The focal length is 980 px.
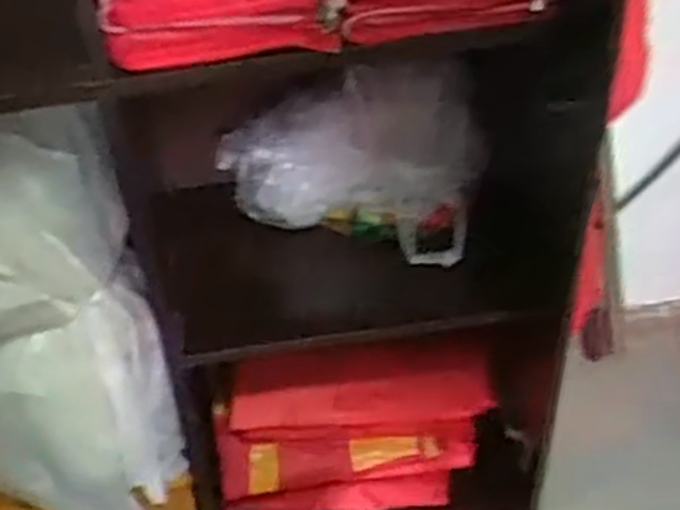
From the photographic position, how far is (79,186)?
37.55 inches

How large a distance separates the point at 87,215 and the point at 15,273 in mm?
94

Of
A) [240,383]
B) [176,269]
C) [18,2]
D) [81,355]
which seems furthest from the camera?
[176,269]

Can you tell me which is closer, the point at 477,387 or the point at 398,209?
the point at 398,209

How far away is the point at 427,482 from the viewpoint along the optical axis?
1.32 meters

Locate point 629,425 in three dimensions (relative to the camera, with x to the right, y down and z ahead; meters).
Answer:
(0.458, 0.271, 1.596)

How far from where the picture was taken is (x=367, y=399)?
1262 mm

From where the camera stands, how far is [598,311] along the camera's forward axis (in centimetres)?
159.3

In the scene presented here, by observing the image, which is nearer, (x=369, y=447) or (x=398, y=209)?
(x=398, y=209)

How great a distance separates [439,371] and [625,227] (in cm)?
39.1

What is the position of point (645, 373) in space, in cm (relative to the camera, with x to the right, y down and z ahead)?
(48.8, 19.0, 161.4)

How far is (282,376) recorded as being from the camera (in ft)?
4.12

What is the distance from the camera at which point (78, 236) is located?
1.00 meters

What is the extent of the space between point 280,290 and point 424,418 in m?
0.31

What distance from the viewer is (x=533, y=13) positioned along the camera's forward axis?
0.84 m

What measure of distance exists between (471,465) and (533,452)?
3.37 inches

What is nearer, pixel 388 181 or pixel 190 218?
pixel 388 181

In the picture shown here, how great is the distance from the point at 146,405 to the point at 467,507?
483 mm

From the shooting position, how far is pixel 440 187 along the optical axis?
111.2 centimetres

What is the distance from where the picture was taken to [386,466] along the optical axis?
1.29m

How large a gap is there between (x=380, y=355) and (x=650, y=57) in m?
0.50

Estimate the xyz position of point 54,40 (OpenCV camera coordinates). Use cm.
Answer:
(-25.1, -18.9, 85.1)

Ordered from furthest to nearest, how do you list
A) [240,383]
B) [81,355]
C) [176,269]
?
[176,269] > [240,383] > [81,355]
